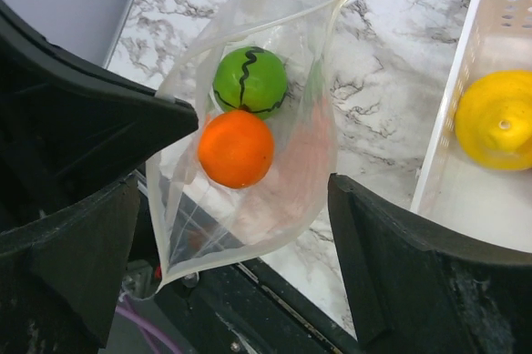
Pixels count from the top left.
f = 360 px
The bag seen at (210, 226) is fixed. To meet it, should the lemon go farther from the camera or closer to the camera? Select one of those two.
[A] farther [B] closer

[A] farther

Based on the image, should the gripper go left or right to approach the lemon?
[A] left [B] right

[B] right

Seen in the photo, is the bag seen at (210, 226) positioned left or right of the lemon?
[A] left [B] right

[A] left

